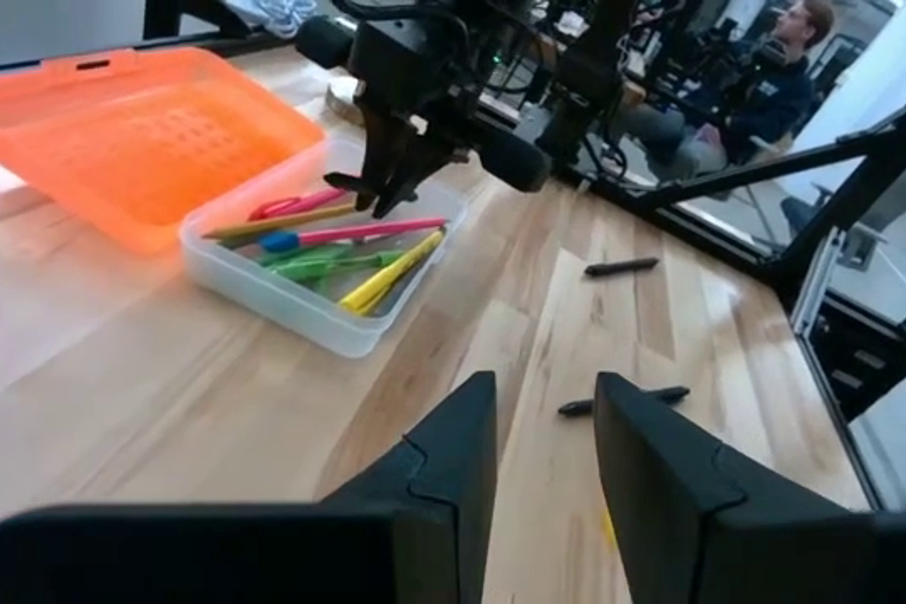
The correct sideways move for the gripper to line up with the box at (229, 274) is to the left.
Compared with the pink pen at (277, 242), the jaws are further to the right in the image.
